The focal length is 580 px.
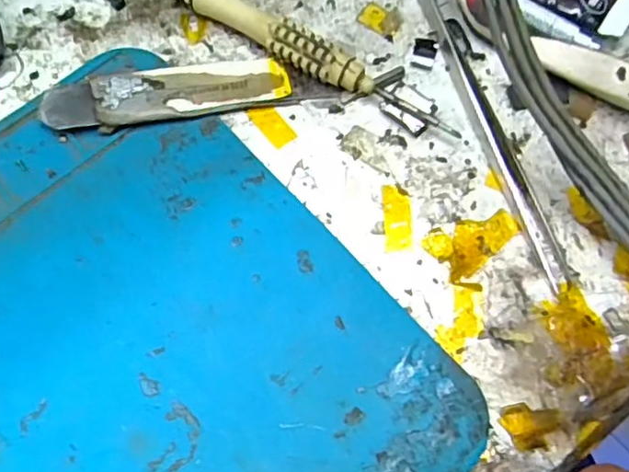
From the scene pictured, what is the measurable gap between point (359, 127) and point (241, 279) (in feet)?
0.24

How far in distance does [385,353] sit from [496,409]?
39 millimetres

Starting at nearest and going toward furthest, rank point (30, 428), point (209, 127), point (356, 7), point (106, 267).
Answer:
1. point (30, 428)
2. point (106, 267)
3. point (209, 127)
4. point (356, 7)

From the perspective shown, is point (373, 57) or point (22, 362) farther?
point (373, 57)

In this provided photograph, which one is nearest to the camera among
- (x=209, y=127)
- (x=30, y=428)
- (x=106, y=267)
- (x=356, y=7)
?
(x=30, y=428)

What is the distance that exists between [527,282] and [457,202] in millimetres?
37

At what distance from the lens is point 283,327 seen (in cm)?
19.3

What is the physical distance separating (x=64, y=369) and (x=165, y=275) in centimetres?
4.5

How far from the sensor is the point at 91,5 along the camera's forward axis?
241mm

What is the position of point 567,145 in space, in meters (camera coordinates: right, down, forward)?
(0.081, -0.028, 0.196)

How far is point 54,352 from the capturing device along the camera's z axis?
189 millimetres

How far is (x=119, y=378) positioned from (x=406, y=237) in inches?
4.31

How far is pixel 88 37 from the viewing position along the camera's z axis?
0.771ft

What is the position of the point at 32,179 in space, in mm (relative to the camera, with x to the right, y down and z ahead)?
(-102, -20, 209)

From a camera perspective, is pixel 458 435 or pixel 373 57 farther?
pixel 373 57

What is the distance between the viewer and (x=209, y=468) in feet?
0.57

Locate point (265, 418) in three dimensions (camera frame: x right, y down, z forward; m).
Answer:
(-0.016, 0.059, 0.182)

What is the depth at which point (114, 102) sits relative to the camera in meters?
0.21

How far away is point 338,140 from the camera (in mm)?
223

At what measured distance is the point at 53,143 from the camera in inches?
8.43

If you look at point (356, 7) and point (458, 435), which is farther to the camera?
point (356, 7)

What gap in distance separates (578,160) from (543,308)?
49mm

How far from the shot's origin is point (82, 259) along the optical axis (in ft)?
0.66
